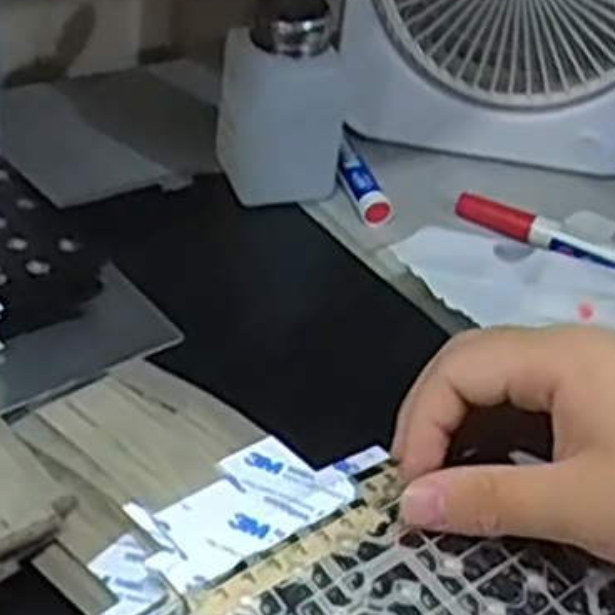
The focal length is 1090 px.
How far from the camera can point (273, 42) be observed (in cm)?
52.7

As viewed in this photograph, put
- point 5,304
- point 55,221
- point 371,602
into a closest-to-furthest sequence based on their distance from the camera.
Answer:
point 371,602 < point 5,304 < point 55,221

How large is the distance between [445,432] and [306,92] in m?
0.247

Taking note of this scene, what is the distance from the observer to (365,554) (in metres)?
0.334

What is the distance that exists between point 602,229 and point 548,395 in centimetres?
25.9

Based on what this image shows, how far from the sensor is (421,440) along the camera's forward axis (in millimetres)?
357

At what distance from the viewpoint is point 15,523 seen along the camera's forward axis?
14.06 inches

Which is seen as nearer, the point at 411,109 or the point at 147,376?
the point at 147,376

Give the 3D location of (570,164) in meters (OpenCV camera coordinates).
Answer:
(0.157, -0.085, 0.638)

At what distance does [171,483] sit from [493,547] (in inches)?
4.12

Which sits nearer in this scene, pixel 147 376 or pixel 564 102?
pixel 147 376

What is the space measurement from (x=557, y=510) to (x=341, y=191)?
0.291 m

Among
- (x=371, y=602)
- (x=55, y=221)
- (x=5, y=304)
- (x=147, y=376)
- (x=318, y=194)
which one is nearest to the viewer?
(x=371, y=602)

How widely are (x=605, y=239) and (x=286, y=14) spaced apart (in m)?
0.202

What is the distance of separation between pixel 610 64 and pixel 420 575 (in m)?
0.360

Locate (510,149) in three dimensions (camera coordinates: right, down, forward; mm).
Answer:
(119, -93, 630)

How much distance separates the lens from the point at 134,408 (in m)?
0.387

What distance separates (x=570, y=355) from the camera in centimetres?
32.7

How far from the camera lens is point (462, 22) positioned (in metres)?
0.602

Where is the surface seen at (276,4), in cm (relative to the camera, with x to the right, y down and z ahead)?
(-1.5, -14.7, 52.7)

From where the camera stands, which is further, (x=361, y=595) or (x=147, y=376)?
(x=147, y=376)

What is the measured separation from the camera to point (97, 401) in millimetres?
393

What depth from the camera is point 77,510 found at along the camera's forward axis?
14.39 inches
